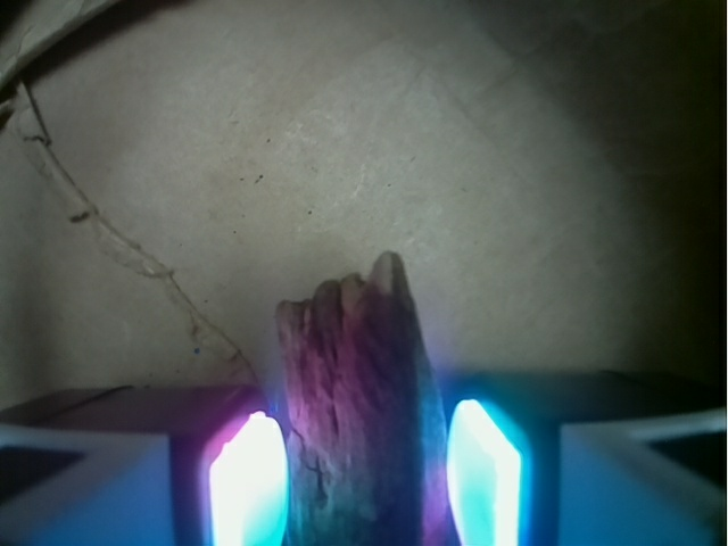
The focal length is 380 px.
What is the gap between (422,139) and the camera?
6.1 centimetres

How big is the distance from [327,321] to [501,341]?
1.14 inches

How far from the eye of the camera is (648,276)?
6.2 cm

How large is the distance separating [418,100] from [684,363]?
67 mm

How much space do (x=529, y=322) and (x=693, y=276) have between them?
0.109ft

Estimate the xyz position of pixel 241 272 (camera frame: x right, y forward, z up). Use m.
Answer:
(-0.017, 0.061, 0.001)

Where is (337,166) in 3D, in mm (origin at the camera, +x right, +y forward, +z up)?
(-1, 61, 18)

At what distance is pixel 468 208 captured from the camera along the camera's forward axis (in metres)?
0.061

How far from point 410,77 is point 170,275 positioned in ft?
0.167

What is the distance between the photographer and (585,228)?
62 millimetres

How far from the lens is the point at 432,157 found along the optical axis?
61 mm

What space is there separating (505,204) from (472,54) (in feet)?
0.084

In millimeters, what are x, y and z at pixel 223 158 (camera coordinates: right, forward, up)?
(-20, 60, 19)

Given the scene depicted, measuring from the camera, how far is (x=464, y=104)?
0.061 meters

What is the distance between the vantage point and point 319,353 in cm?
6.1

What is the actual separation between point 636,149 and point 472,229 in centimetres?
3.2

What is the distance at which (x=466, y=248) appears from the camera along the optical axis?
0.201 feet

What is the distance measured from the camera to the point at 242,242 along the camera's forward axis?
0.061 meters
